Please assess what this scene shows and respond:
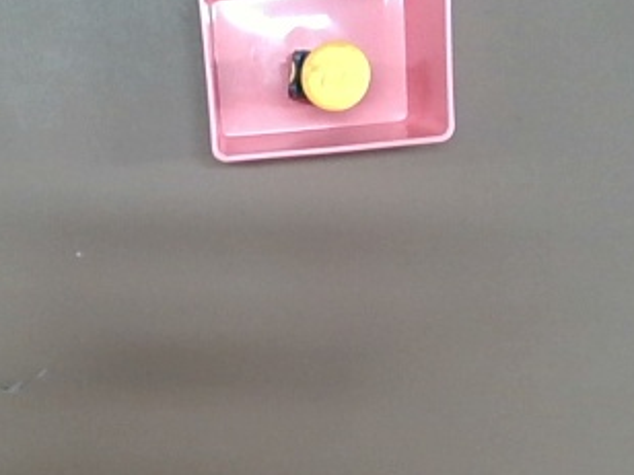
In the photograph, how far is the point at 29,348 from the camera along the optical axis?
0.54 m

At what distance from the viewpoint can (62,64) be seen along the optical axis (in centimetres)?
51.2

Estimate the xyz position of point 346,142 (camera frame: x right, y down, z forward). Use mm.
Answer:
(17, -57, 497)

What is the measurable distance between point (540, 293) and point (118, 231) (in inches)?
11.89

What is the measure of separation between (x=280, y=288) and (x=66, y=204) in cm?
15.9

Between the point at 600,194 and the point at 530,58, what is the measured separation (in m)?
0.11

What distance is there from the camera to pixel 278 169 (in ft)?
1.80

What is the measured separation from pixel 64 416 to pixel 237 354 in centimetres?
13.4

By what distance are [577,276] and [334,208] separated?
18.2cm

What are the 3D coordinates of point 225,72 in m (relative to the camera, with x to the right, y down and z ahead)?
(-0.061, -0.108, 0.529)

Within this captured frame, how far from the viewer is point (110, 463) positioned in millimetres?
564

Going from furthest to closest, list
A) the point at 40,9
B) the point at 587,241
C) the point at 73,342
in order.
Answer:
the point at 587,241 → the point at 73,342 → the point at 40,9

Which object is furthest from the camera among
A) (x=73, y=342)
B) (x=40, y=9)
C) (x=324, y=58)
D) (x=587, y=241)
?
(x=587, y=241)

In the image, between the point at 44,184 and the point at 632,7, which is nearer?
the point at 44,184

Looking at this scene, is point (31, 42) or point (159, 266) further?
point (159, 266)

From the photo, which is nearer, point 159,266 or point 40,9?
point 40,9

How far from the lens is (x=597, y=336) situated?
0.61 m

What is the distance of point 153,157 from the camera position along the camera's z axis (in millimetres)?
532

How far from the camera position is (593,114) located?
0.58 metres

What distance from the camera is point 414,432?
0.60 m

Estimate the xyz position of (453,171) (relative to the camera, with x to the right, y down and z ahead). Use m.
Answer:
(0.091, -0.044, 0.568)

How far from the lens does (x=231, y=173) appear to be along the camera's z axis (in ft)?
1.78

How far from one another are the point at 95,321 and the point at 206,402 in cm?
9.9
